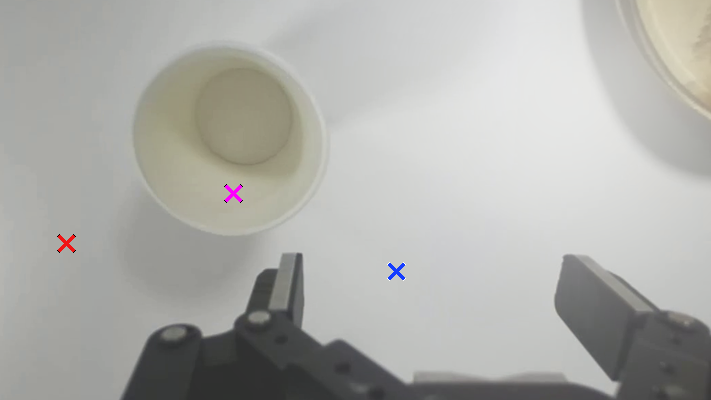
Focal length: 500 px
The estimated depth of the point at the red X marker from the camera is 30.4 centimetres.
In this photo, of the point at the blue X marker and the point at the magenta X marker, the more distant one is the point at the blue X marker.
